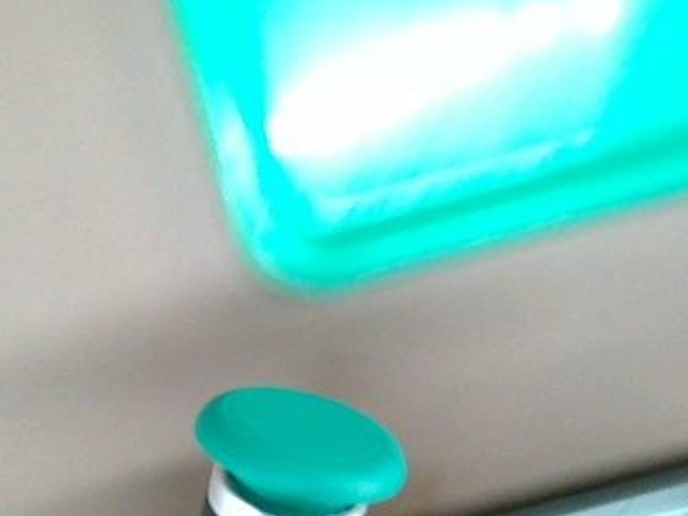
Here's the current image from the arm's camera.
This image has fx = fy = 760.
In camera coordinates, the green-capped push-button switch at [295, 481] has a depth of 129 mm.
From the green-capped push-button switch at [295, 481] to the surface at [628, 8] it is 218 mm.
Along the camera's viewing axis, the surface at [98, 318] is 275 mm out.
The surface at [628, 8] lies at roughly 273 mm from the camera.
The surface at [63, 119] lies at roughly 271 mm from the camera.
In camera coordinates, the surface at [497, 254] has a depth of 277 mm.
